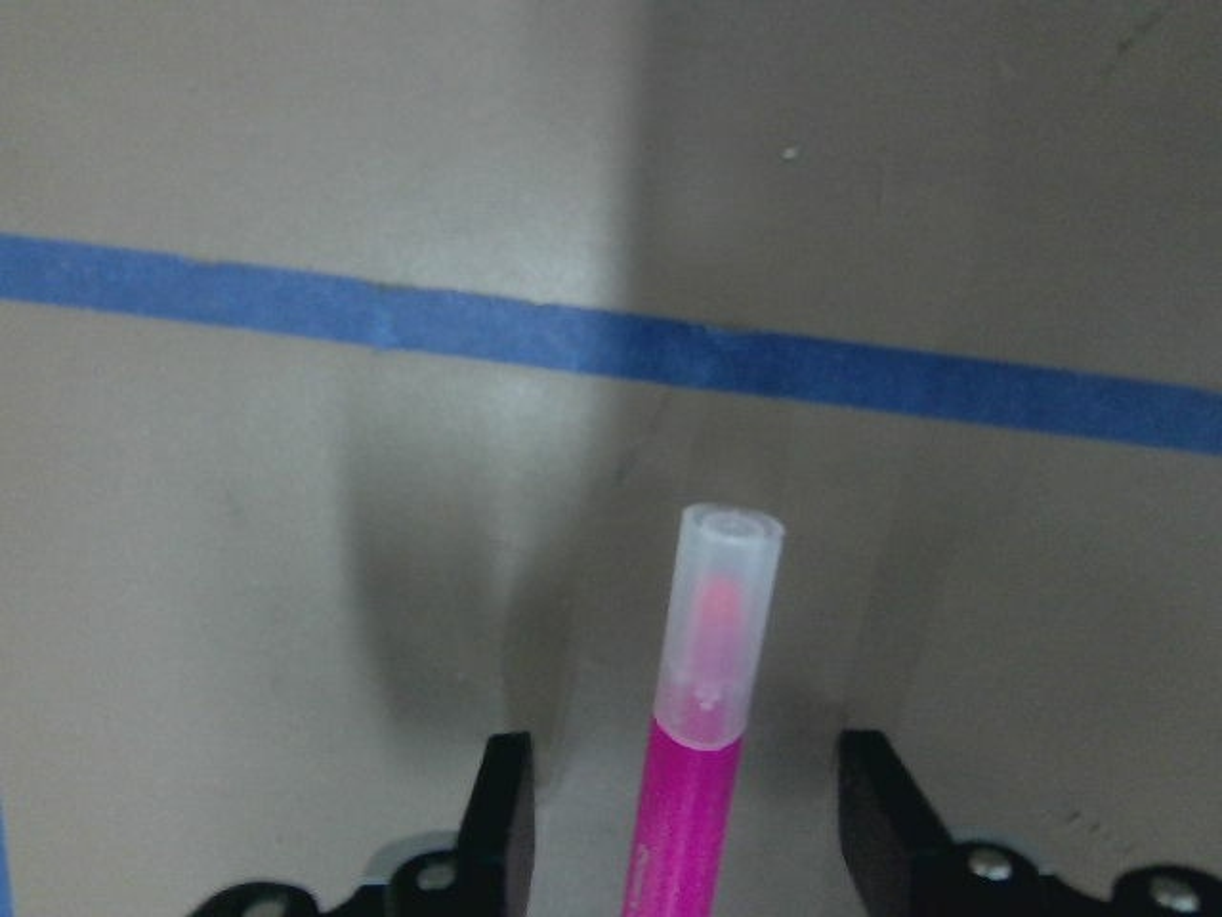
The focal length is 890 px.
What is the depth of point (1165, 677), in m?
0.148
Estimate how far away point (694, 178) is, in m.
0.126
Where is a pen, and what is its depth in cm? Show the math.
Pixel: (728, 554)
Edges: (653, 707), (745, 723)
Span in the image = √((745 - 653)² + (723 - 707)²) = 93 px
Actual span ≈ 1.5 cm
Depth = focal length × actual span / span in the image = 890 × 1.5 / 93 = 14.4 cm
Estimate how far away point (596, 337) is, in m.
0.134
